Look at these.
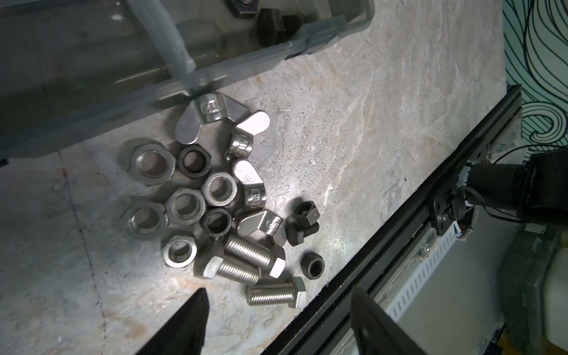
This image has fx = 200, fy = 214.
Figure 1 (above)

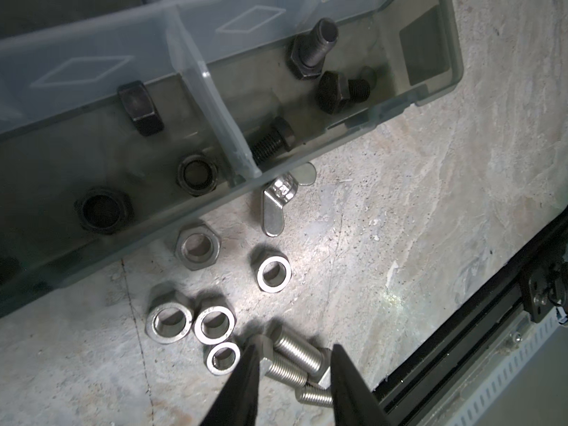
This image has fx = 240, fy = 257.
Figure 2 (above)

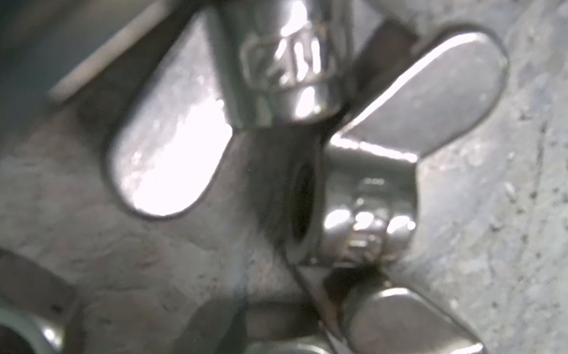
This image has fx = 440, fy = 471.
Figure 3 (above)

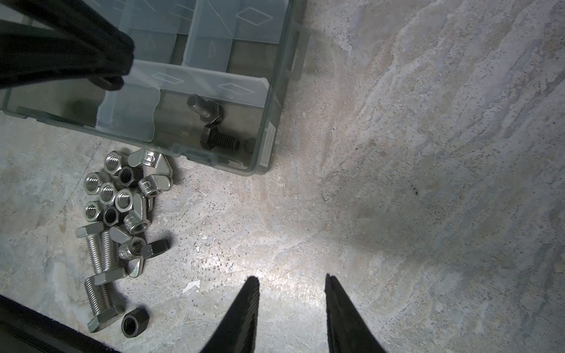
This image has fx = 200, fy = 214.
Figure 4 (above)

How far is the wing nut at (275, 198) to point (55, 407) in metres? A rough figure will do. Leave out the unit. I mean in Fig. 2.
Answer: 0.16
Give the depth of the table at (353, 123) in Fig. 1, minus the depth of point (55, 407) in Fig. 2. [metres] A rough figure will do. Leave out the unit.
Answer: 0.08
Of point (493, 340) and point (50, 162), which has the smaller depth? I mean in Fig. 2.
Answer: point (50, 162)
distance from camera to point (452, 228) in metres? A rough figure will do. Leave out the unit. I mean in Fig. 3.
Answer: 0.09
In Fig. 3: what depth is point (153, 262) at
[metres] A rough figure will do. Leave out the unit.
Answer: 0.08
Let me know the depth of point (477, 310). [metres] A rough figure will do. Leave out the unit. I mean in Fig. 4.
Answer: 0.16
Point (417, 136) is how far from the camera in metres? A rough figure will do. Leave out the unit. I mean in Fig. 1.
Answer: 0.27
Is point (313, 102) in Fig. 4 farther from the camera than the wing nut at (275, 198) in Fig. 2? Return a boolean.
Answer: True
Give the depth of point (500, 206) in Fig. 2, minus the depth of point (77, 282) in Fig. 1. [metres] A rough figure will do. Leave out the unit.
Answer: 0.12
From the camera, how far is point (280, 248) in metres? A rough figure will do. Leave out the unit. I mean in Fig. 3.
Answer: 0.08
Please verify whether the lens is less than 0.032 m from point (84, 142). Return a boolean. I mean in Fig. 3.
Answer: False
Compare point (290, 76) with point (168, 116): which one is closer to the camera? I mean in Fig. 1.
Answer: point (168, 116)
